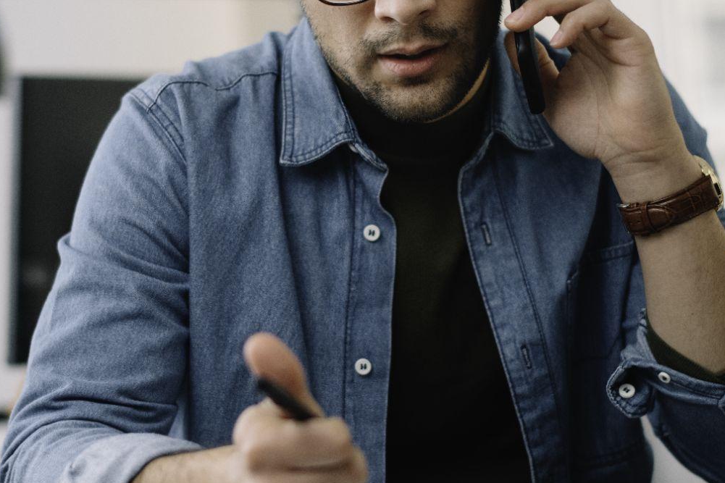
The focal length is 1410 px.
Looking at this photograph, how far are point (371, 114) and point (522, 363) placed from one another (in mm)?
276

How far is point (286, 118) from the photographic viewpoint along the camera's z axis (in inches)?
52.6

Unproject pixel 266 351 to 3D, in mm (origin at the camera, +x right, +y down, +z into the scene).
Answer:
(-53, 61, 786)

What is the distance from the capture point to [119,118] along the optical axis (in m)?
1.31

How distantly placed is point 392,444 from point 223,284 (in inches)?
8.5

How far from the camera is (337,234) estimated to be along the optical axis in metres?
1.31

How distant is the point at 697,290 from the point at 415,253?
0.91ft

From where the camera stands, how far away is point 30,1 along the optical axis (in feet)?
11.8

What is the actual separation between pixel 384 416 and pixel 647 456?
28 centimetres

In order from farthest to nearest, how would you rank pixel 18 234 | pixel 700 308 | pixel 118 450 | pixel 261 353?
pixel 18 234
pixel 700 308
pixel 118 450
pixel 261 353

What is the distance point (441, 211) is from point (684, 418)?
30cm

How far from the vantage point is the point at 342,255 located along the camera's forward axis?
1.31m

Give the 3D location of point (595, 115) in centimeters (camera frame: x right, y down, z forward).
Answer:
(21, -11, 125)

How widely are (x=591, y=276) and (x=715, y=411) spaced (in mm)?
226

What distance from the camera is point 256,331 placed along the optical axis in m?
1.26

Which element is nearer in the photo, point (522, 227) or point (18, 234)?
point (522, 227)

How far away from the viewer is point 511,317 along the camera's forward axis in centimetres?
131

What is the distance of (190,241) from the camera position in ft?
4.11

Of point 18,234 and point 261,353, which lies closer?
point 261,353

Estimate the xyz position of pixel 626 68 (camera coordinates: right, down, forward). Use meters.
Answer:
(0.23, -0.15, 1.22)

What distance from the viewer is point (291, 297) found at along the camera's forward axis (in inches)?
50.2

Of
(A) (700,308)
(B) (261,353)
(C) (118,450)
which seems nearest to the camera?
(B) (261,353)
